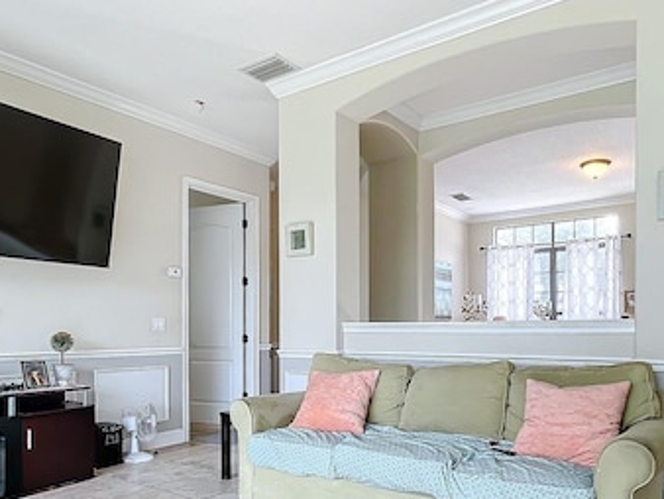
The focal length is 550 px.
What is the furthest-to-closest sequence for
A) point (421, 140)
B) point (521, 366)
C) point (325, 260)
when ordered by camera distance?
point (421, 140) > point (325, 260) > point (521, 366)

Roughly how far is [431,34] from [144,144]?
2.66 m

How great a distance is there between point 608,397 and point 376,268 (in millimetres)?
3193

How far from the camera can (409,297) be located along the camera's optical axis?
202 inches

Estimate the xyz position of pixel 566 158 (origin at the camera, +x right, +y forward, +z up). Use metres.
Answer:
(2.75, 6.45, 1.02)

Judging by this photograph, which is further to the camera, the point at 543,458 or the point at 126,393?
the point at 126,393

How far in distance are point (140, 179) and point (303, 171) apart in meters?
1.56

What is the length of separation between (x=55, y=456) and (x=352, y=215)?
261 centimetres

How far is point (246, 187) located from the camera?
19.3 feet

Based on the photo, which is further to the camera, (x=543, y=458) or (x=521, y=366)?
(x=521, y=366)

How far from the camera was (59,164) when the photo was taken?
13.3 feet

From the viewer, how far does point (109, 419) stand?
4.45 m

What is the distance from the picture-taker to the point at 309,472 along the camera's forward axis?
8.73 ft

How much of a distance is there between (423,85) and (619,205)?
5817 mm

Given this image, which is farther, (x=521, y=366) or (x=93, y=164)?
(x=93, y=164)

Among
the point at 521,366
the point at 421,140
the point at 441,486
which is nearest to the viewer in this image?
the point at 441,486

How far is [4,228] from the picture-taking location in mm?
3739

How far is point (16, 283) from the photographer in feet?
13.2

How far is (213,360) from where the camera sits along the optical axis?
5.87 meters

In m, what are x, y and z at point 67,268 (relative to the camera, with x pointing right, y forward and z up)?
(-1.98, 4.34, -0.18)

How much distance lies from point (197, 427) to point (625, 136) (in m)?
5.43

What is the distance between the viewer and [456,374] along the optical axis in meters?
2.96

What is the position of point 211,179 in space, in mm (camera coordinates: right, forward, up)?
(-1135, 5522, 621)
